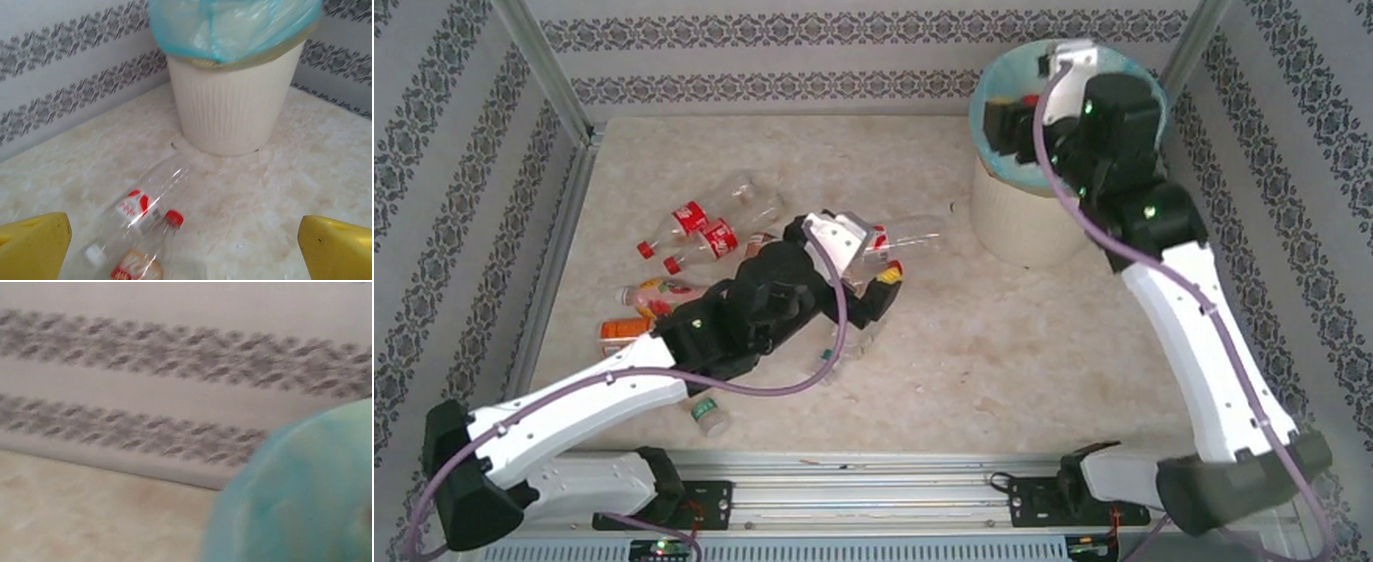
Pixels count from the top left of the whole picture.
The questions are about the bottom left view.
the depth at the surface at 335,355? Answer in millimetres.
499
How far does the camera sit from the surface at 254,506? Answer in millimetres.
257
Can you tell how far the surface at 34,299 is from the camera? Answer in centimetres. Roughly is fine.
56
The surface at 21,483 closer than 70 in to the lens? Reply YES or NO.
YES
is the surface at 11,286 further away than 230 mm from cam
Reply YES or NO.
YES
